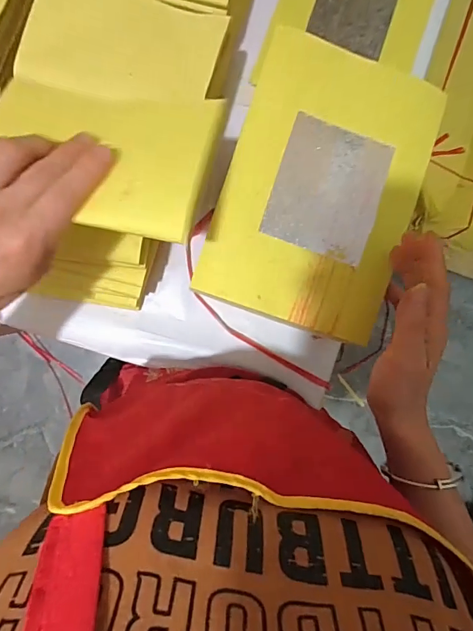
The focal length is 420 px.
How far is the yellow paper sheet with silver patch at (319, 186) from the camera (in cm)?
35.2
